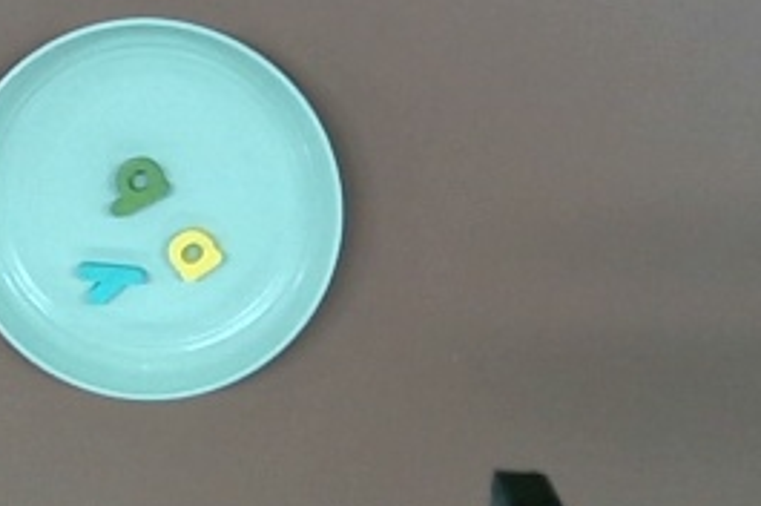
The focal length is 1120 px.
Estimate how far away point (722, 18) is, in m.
0.57
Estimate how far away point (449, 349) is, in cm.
59.6
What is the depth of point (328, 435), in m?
0.60
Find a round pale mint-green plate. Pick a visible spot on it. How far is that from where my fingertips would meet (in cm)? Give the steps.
Where the fingertips would meet: at (172, 495), depth ≈ 16.4 cm
Round pale mint-green plate: at (176, 93), depth ≈ 57.5 cm
Forward = object depth - fingertip depth = 57.5 - 16.4 = 41.1 cm
Right of the fingertips ≈ -2.5 cm
Down from the fingertips ≈ -5.8 cm
Distance = √(forward² + right² + down²) = √(41.1² + (-2.5)² + (-5.8)²) = 41.6 cm
